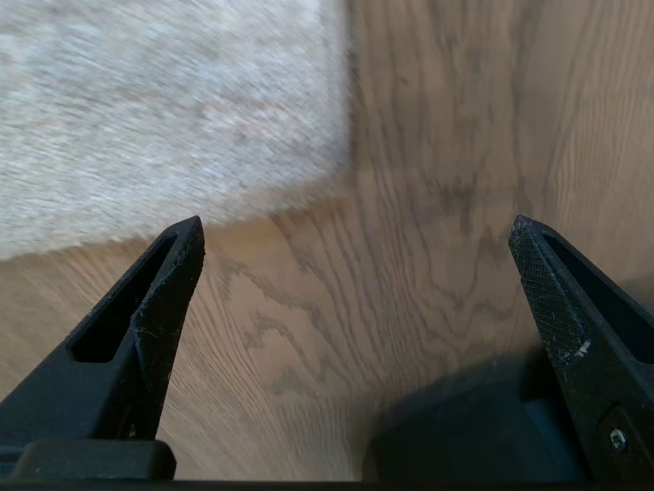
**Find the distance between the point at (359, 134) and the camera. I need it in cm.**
27.4 cm

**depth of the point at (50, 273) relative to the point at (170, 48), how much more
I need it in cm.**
10.0 cm

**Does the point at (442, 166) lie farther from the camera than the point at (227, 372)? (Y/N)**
N

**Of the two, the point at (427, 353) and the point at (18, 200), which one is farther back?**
the point at (427, 353)

